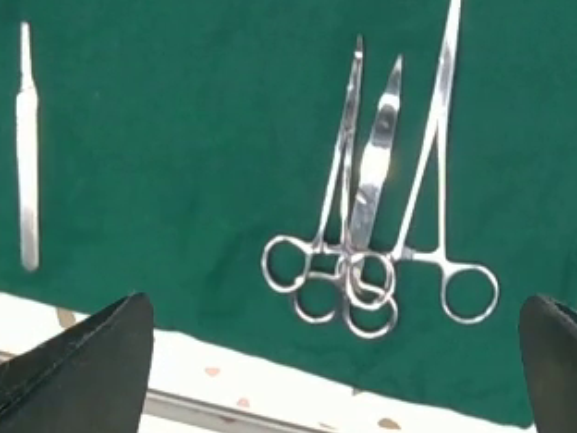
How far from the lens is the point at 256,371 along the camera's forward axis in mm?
385

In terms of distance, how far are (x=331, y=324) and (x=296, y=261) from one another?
37 mm

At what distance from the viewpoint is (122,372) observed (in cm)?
13.0

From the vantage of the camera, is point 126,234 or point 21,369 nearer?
point 21,369

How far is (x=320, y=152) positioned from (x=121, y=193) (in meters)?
0.10

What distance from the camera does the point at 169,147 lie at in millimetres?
355

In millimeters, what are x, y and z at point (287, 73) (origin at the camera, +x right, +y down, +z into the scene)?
(0, -65, 333)

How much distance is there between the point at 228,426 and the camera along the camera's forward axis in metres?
0.40

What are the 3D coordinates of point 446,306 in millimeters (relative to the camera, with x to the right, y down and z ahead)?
(77, 43, 347)

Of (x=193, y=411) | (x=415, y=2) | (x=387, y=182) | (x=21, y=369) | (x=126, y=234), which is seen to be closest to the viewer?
(x=21, y=369)

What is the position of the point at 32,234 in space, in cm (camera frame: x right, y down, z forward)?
(-13.1, 0.9, 38.3)

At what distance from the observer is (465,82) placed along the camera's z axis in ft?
1.04

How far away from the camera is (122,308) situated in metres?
0.14

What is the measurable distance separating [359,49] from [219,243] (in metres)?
0.12

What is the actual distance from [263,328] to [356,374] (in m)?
0.05

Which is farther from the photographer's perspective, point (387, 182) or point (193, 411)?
point (193, 411)

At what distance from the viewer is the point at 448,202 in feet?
1.10

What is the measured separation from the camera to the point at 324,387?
1.247 ft

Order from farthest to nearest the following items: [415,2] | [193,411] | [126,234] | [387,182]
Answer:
[193,411] → [126,234] → [387,182] → [415,2]

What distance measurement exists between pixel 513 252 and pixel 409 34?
0.11 meters

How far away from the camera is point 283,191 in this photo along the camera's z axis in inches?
13.73

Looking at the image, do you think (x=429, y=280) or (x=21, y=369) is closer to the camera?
(x=21, y=369)
